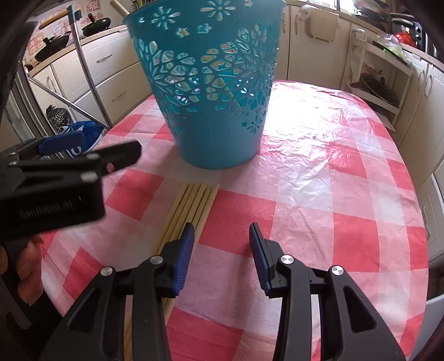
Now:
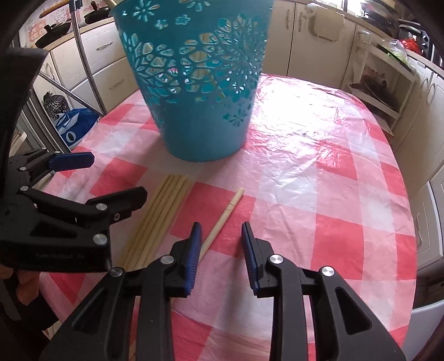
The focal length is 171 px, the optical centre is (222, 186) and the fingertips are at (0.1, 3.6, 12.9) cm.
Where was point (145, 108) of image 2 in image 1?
[156, 119]
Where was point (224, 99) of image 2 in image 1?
[243, 106]
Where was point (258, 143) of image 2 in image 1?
[272, 148]
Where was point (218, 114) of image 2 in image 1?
[237, 121]
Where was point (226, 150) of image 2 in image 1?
[242, 156]
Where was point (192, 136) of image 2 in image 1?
[211, 144]
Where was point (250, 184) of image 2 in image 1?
[269, 188]
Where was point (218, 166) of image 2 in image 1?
[236, 173]
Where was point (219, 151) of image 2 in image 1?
[235, 158]
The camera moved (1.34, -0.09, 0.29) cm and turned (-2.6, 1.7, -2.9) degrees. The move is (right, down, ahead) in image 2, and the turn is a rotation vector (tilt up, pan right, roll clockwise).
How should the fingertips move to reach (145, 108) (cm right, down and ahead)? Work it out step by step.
In image 1: (156, 119)
Lens distortion: too large to triangulate
Depth ≈ 22.5 cm
Right of the camera ≈ -11.8 cm
Down from the camera ≈ -11.9 cm
From the fingertips = (right, down, depth) − fingertips = (-11.8, -11.9, 22.5) − (0.1, 3.6, 12.9) = (-11.9, -15.5, 9.6) cm
If I closed now, would that point be between the fingertips? no
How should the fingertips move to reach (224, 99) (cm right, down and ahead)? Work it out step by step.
In image 1: (243, 106)
Lens distortion: small
Without the rotation = (243, 106) rotated by (2.6, -1.7, 2.9) degrees = (243, 98)
Parallax in x = 243 − 224 = 19 px
Pixels from centre = 243 − 222 = 21 px
Depth = (focal length × move right − pixels from centre × move ahead) ÷ parallax = (171 × 1.34 − 21 × 0.29) ÷ 19 = (229.14 − 6.09) ÷ 19 = 223.05 ÷ 19 = 11.7 cm
Right of the camera ≈ 0.2 cm
Down from the camera ≈ -6.6 cm
From the fingertips = (right, down, depth) − fingertips = (0.2, -6.6, 11.7) − (0.1, 3.6, 12.9) = (0.1, -10.2, -1.2) cm
If I closed now, would that point be between the fingertips? no
